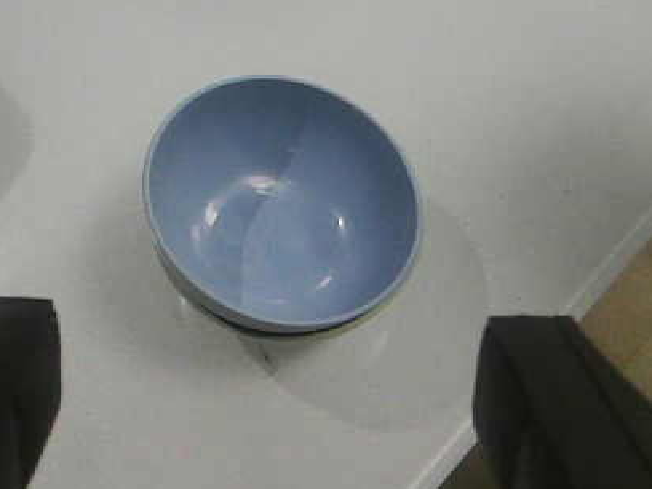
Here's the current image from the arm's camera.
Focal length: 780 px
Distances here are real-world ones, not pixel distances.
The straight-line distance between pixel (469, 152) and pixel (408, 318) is 110 mm.
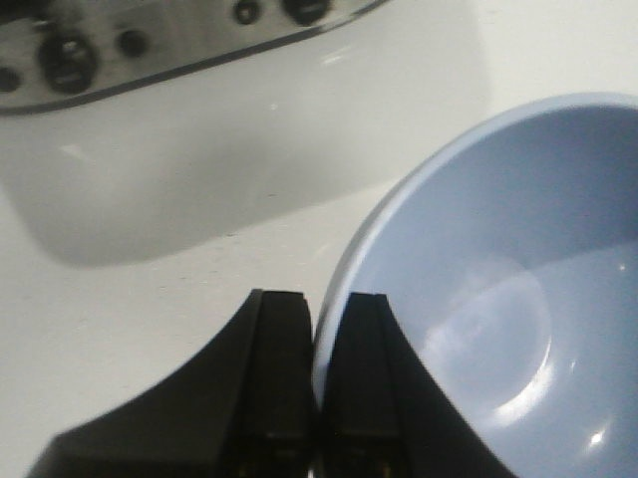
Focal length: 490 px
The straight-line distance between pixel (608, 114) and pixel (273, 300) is 92 mm.
